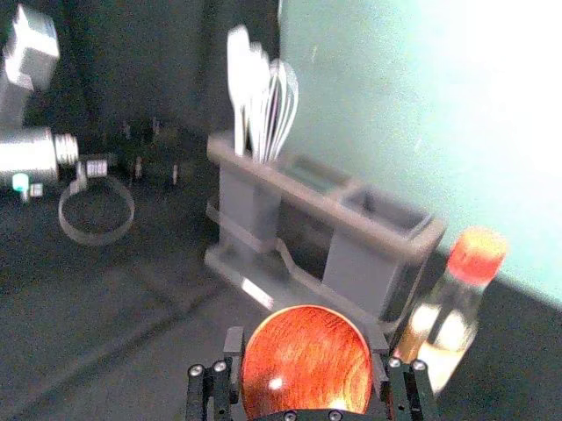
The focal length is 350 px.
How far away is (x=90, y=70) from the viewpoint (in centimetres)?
74.2

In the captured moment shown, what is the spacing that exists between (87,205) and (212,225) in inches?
7.55

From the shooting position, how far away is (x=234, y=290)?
1.311 feet

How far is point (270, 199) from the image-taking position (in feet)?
1.196

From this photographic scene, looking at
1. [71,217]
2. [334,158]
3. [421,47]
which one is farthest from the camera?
[334,158]

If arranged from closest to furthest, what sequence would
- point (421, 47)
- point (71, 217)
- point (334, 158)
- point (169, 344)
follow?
point (169, 344)
point (71, 217)
point (421, 47)
point (334, 158)

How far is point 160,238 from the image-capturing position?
18.37 inches

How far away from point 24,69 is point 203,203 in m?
0.303

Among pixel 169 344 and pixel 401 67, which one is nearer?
pixel 169 344

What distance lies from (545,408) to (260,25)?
2.981ft

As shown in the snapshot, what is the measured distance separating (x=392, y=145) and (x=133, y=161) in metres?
0.614

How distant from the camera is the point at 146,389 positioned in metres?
0.299

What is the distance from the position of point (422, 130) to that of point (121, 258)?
0.659m

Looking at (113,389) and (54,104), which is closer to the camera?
(113,389)

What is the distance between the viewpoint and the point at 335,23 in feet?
2.656

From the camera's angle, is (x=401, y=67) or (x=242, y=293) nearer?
(x=242, y=293)

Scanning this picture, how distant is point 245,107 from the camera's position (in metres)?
0.336

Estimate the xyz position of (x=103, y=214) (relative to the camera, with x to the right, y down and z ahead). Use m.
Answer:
(-0.257, 0.004, 0.499)

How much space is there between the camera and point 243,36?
34.2 cm

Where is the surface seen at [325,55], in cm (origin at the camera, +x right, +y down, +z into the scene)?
(11.2, -38.8, 85.7)

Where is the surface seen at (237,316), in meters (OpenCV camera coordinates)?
(-0.046, 0.113, 0.371)

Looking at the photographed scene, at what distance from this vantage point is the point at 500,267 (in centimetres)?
75.7

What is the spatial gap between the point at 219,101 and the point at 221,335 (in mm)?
753
